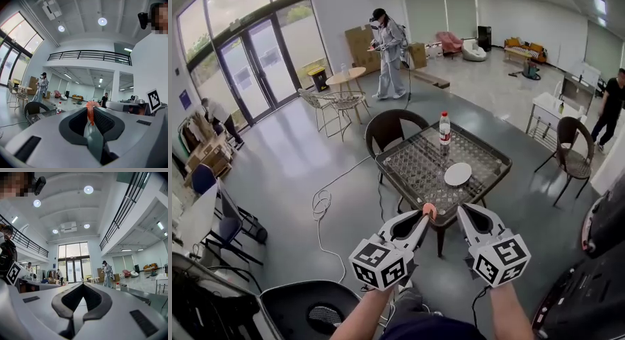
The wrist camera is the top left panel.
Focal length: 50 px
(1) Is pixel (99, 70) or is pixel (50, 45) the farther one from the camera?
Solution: Pixel (50, 45).
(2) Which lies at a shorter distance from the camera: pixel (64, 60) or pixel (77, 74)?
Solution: Pixel (64, 60).
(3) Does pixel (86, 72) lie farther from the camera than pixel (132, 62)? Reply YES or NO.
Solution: YES.
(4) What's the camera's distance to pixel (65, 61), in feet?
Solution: 8.6 feet.
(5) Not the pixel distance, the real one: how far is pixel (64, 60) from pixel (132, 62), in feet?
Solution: 11.6 feet.
